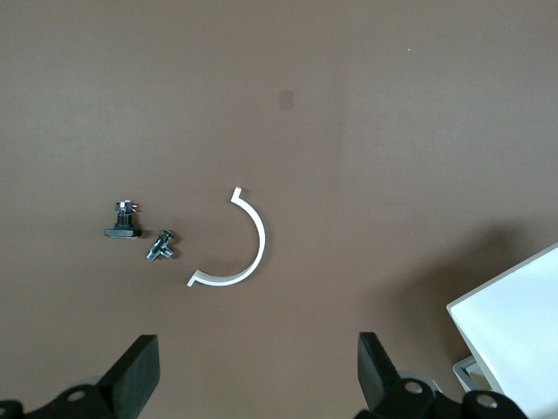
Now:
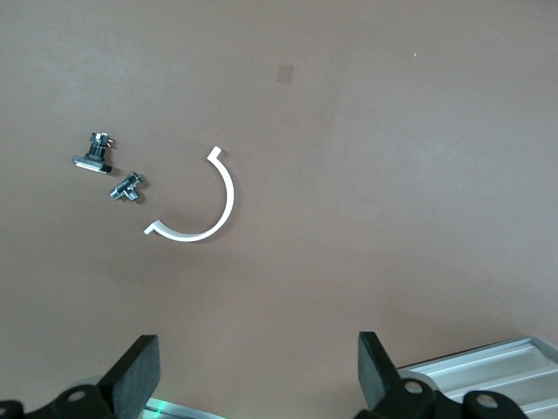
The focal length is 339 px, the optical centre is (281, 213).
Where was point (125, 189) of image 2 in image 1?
[159, 249]
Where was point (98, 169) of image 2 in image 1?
[130, 236]
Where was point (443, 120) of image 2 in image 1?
[452, 106]
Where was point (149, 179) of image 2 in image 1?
[179, 233]
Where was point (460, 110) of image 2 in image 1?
[467, 92]
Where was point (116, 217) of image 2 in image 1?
[157, 277]
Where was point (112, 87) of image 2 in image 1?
[123, 155]
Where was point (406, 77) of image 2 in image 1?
[405, 73]
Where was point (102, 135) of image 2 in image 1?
[126, 203]
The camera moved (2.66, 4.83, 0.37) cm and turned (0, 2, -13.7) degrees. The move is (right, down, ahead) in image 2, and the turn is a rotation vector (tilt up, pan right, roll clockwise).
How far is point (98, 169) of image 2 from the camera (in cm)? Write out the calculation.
In image 1: (130, 236)
Lens distortion: small
Without the rotation = (130, 236) rotated by (0, -2, 13.7) degrees = (115, 198)
Shift in y = 198 − 169 = 29 px
Pixels from centre = 198 − 213 = -15 px
Depth = (focal length × move down − pixels from centre × move ahead) / shift = (339 × 4.83 − (-15) × 0.37) / 29 = (1637.37 − (-5.55)) / 29 = 1642.92 / 29 = 56.7 cm
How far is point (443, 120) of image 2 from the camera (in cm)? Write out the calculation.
In image 1: (452, 106)
Lens distortion: small
Without the rotation = (452, 106) rotated by (0, -2, 13.7) degrees = (457, 149)
Shift in y = 149 − 120 = 29 px
Pixels from centre = 149 − 213 = -64 px
Depth = (focal length × move down − pixels from centre × move ahead) / shift = (339 × 4.83 − (-64) × 0.37) / 29 = (1637.37 − (-23.68)) / 29 = 1661.05 / 29 = 57.3 cm
